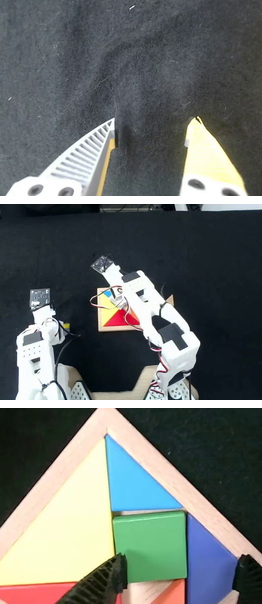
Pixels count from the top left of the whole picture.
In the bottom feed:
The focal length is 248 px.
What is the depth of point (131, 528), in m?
0.125
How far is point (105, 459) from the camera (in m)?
0.119
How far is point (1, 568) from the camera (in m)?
0.127
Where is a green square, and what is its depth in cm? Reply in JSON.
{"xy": [152, 544], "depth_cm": 12.8}
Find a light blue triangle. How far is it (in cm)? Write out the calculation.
Pixel: (132, 483)
Edge pixels: (110, 506), (145, 470)
Apparent size = √((145 − 110)² + (506 − 470)²) = 50 px
True size ≈ 2.5 cm
Distance from the camera = focal length × true size ÷ apparent size = 248 × 2.5 ÷ 50 = 12.4 cm
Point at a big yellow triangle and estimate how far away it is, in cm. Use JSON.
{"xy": [64, 532], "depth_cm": 12.7}
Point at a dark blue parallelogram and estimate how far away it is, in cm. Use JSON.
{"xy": [207, 570], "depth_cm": 13.8}
